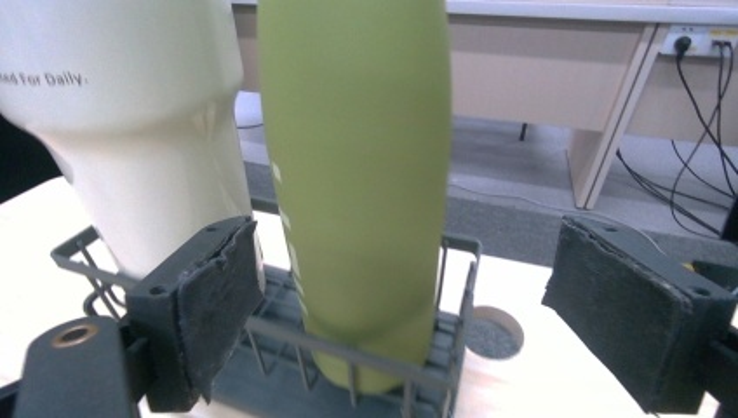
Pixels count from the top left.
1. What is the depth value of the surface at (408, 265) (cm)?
15
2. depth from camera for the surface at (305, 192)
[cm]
13
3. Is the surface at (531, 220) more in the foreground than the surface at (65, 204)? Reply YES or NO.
NO.
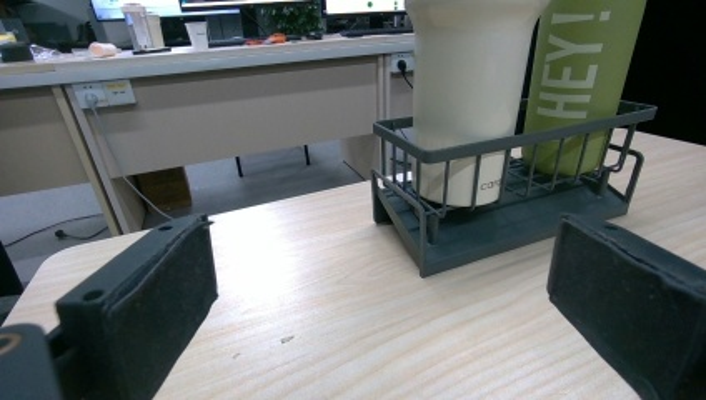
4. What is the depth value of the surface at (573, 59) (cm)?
28
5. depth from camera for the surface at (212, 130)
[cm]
141
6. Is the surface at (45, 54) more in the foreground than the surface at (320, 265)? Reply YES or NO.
NO.
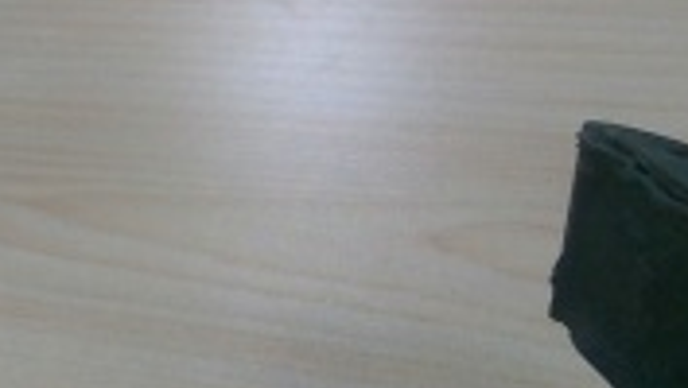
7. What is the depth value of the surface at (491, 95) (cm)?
24
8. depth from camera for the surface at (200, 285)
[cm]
18
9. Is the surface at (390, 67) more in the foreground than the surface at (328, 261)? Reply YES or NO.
NO.
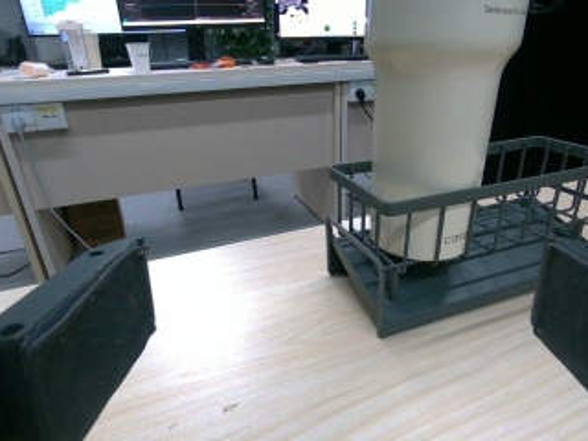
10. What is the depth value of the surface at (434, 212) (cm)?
27
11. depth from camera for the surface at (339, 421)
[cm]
22
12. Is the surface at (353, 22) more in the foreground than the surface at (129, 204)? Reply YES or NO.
YES.
